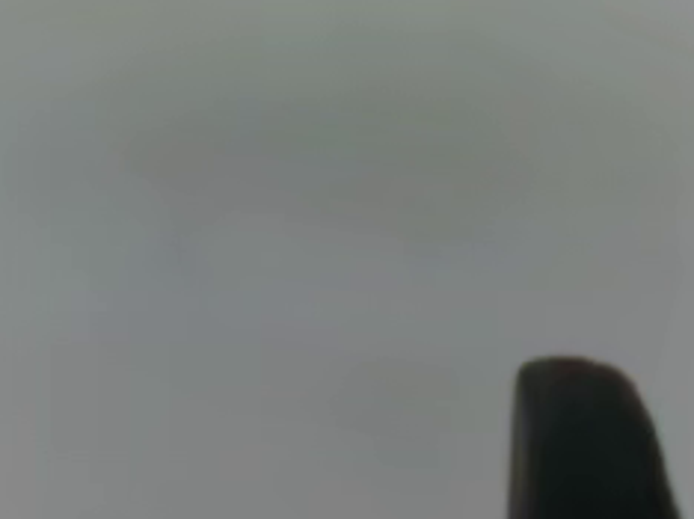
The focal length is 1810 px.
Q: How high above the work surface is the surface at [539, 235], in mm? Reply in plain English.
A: Its height is 0 millimetres.
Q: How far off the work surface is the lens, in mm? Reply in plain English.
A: It's 469 millimetres up.
